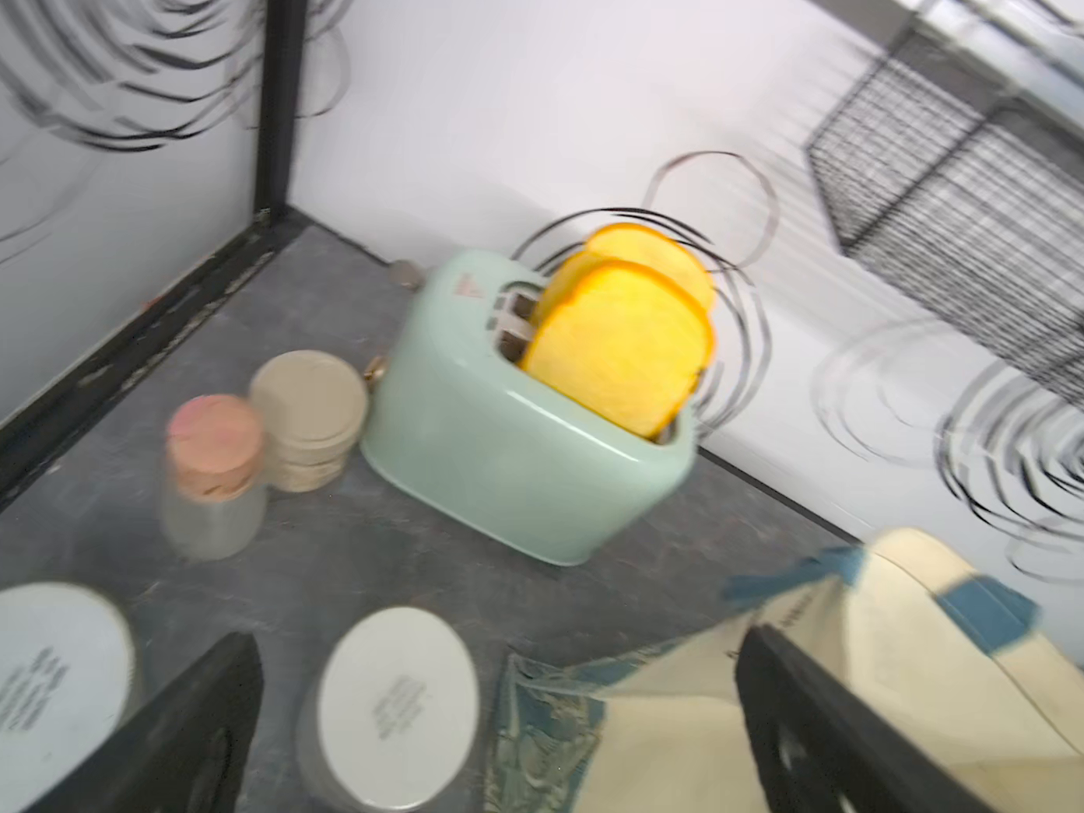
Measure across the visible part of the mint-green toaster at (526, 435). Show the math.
Real size ≈ 20.9 cm
Edge pixels: (404, 325), (626, 525)
Apparent size = √((626 − 404)² + (525 − 325)²) = 299 px
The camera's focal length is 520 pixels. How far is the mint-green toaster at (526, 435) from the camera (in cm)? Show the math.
Depth = focal length × real size / apparent size = 520 × 20.9 / 299 = 36.3 cm
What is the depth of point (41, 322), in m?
0.384
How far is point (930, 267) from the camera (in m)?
0.452
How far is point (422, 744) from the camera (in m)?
0.257
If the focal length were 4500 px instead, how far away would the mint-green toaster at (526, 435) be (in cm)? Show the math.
Depth = focal length × real size / apparent size = 4500 × 20.9 / 299 = 314.5 cm
